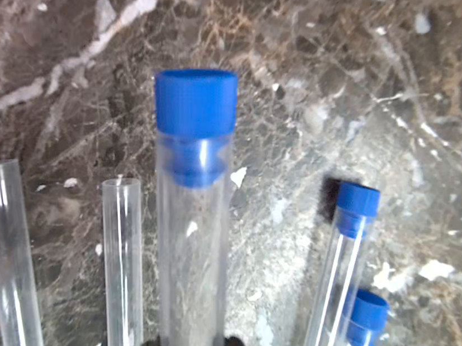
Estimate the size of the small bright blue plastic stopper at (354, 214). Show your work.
True size: about 2.0 cm
Edges: (350, 238), (361, 185)
Apparent size = sqrt((361 - 350)^2 + (238 - 185)^2) = 54 px
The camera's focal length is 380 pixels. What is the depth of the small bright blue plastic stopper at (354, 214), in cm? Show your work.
Distance = focal length * true size / apparent size = 380 * 2.0 / 54 = 14.1 cm
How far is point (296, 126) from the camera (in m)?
0.160
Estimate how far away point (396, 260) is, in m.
0.168
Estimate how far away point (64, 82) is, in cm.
15.2
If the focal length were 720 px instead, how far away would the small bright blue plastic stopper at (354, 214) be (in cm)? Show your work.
Distance = focal length * true size / apparent size = 720 * 2.0 / 54 = 26.7 cm
